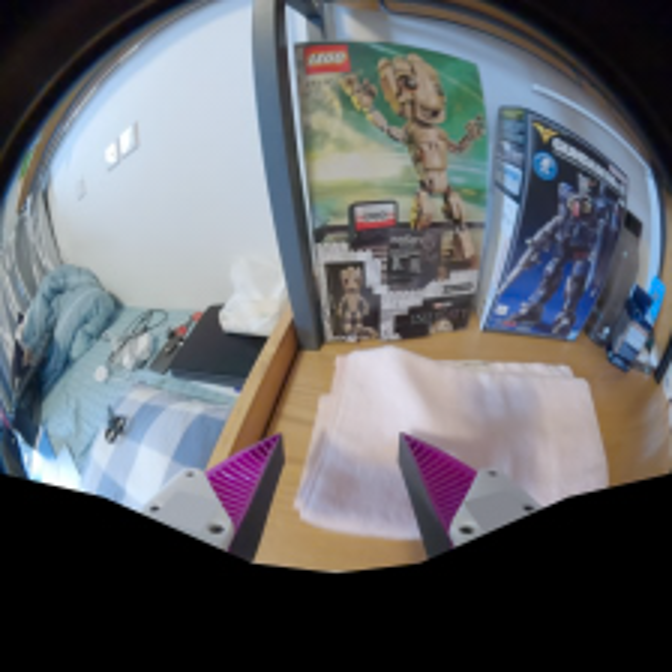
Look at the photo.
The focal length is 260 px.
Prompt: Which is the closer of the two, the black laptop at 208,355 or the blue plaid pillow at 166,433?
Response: the blue plaid pillow

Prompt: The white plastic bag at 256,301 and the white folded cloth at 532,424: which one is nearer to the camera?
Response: the white folded cloth

